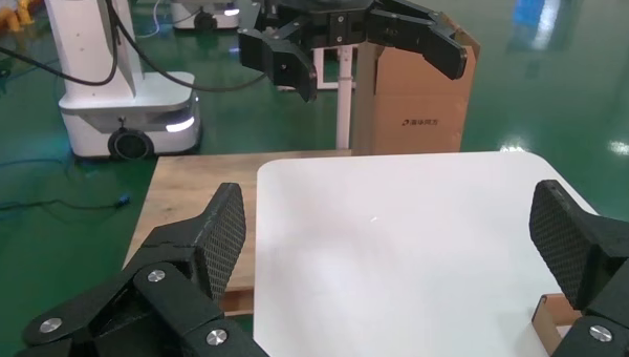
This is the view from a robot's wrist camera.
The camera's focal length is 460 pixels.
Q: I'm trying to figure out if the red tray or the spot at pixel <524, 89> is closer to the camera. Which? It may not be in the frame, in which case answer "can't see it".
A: can't see it
Q: Between the tall carton at <409, 100> and the spot at pixel <49, 170>, what's the distance? Roughly is fine. It may not be in the frame, in which case answer "can't see it".
A: 6 feet
Q: How far are the spot at pixel <0, 144> and the spot at pixel <9, 171> from each other? Roughly is fine.
A: 1 foot
